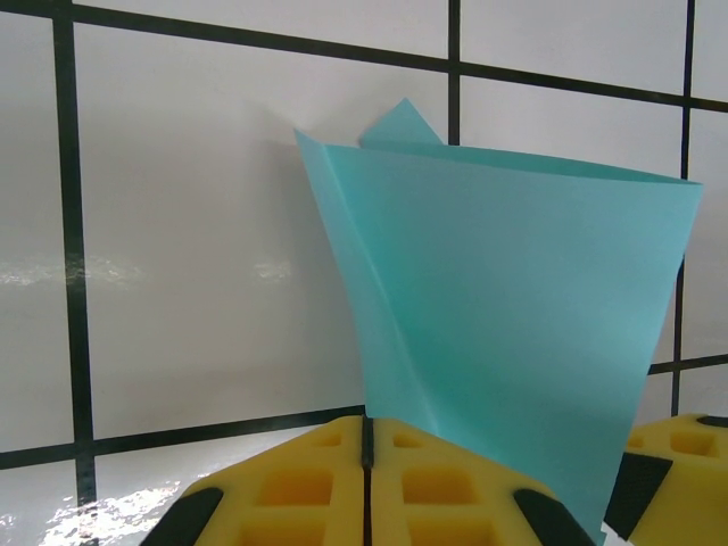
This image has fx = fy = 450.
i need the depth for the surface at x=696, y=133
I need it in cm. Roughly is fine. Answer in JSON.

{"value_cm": 17}

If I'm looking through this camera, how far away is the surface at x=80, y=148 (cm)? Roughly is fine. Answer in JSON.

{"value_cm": 10}

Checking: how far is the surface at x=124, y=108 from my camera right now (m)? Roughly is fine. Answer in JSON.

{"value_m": 0.10}

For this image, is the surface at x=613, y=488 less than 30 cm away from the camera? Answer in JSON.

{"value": true}

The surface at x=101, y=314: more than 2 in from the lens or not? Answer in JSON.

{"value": true}

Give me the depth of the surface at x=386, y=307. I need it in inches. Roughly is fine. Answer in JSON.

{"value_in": 5}

